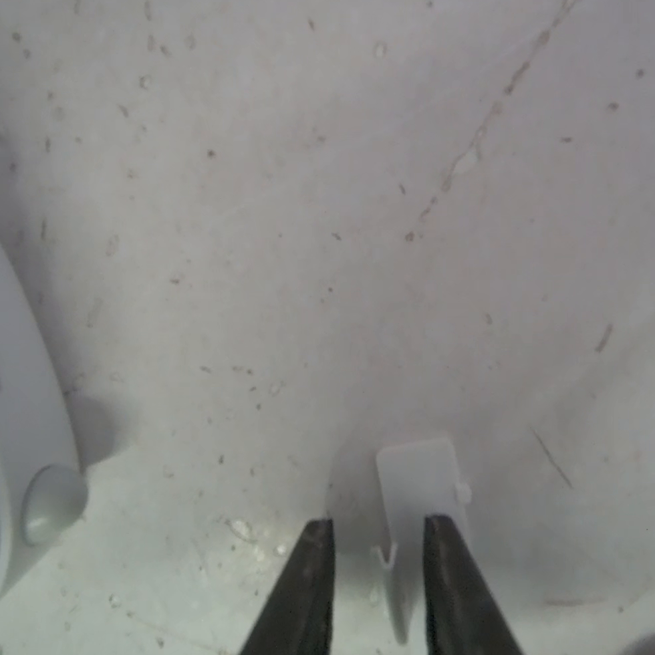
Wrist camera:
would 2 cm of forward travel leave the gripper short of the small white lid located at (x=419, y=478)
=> no
